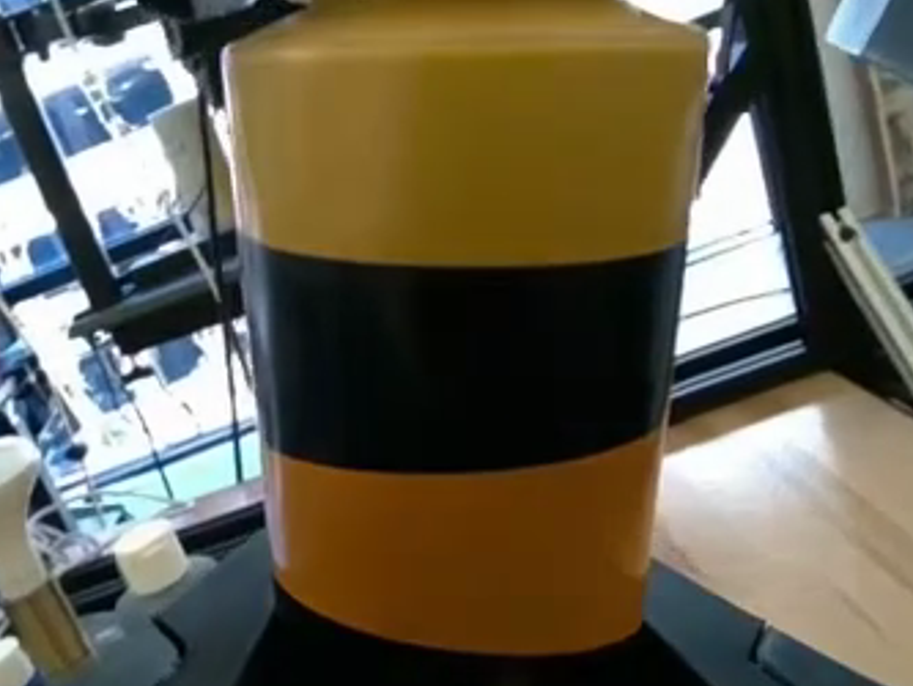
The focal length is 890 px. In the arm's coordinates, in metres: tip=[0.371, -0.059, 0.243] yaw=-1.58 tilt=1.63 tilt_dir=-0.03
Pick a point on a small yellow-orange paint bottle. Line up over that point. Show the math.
Small yellow-orange paint bottle: pixel (459, 305)
Going straight down, the gripper lands: below the picture
Error right in the picture ≈ 0.010 m
Error up in the picture ≈ -0.040 m (measured in the arm's xy plane; from this camera angle, the point appears above the landing spot)
Picture right, in the arm's axes = (cos(yaw), sin(yaw)) = (cos(-1.58), sin(-1.58)) = (-0.009, -1.000)
Picture up, in the arm's axes = (-sin(yaw), cos(yaw)) = (1.000, -0.009)
Move = error right × picture right + error up × picture up = 0.010 × (-0.009, -1.000) + (-0.040) × (1.000, -0.009) = (-0.040, -0.010) m
Target = tip + move = (0.371, -0.059) + (-0.040, -0.010) = (0.331, -0.069) m
Distance to move = √((-0.040)² + (-0.010)²) = 0.041 m
Lined up already (within 0.02 m)? 0.041 ≥ 0.02, so no
